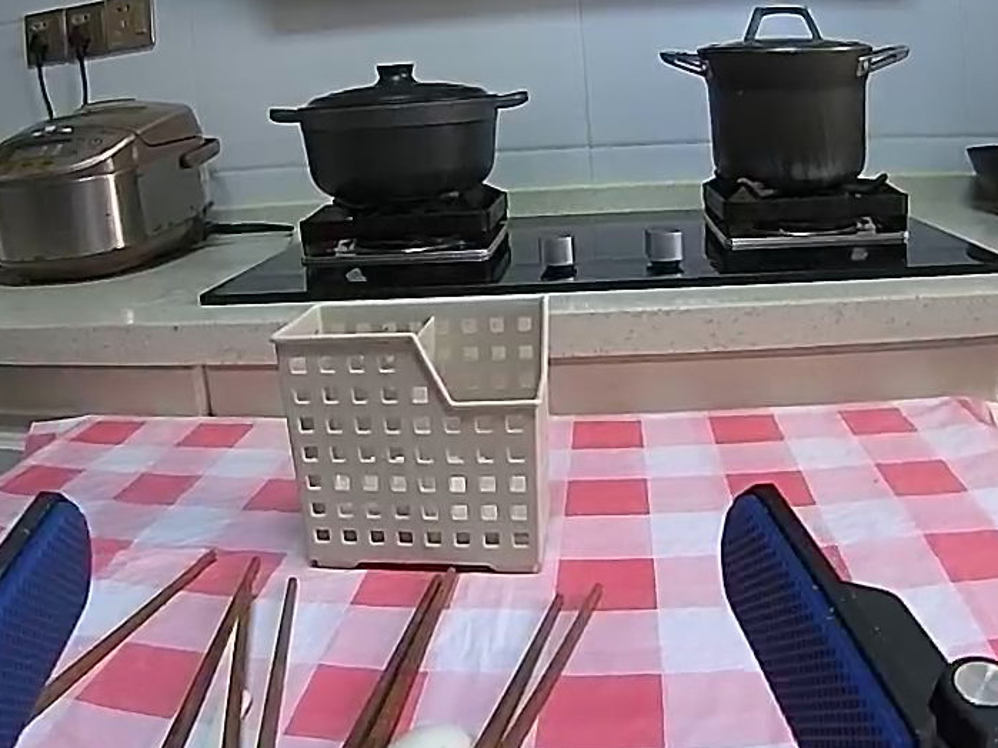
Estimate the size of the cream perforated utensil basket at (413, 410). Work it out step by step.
Actual span ≈ 16.3 cm
Edges: (410, 301), (412, 564)
Span in the image = √((412 - 410)² + (564 - 301)²) = 263 px
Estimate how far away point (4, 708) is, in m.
0.09
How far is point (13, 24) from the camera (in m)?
1.43
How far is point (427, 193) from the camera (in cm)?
98.4
